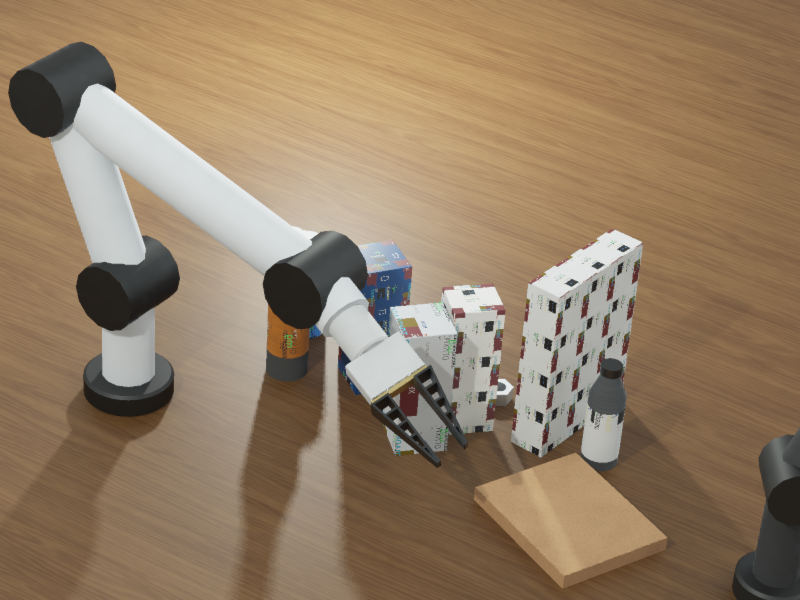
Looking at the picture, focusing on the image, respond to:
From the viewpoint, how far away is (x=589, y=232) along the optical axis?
11.687 ft

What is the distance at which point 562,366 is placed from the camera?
2.995m

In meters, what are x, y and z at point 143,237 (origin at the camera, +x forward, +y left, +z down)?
(3.036, 0.350, -0.085)

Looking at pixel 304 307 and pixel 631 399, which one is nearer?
pixel 304 307

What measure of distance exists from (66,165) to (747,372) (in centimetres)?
104.1

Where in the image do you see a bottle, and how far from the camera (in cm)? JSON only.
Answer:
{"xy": [604, 417], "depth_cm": 298.8}

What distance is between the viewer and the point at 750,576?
281.6 centimetres

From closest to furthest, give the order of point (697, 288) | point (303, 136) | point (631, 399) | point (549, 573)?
point (549, 573), point (631, 399), point (697, 288), point (303, 136)

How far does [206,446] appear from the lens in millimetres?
3030

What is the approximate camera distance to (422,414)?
118.46 inches

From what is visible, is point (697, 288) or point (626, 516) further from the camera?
point (697, 288)

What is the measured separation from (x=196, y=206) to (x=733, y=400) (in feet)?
2.770

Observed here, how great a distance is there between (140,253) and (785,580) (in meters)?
0.951

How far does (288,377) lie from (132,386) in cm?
22.9

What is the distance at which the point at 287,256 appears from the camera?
9.496 ft

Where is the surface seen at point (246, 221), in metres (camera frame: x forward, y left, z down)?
(2.895, 0.200, -0.102)

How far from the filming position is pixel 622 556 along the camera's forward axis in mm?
2860

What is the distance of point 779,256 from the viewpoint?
11.603 feet
